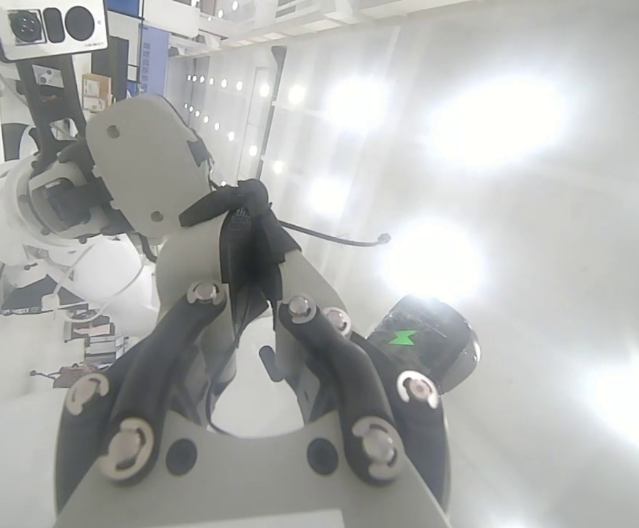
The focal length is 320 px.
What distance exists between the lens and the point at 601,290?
3864mm

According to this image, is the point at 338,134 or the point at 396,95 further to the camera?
the point at 338,134

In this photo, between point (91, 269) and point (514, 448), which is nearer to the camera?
point (91, 269)

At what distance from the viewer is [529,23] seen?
3842 mm

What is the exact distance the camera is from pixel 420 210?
483.1 centimetres

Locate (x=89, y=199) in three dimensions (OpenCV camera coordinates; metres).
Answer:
(-0.121, -0.034, 0.150)

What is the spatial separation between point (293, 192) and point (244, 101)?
243.6cm

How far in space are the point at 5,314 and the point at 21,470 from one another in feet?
9.633

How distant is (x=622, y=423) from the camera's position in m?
3.940

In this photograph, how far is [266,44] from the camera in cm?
606.7

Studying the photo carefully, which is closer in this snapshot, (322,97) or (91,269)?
(91,269)

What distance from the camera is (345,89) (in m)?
5.254

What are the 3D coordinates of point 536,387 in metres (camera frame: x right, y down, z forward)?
(2.306, 1.290, 4.347)

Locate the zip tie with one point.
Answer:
(355, 243)

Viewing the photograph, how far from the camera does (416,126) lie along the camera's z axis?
469.0 centimetres

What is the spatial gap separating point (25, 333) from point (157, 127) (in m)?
4.272

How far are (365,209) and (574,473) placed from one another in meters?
3.682

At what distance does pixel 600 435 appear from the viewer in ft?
13.287
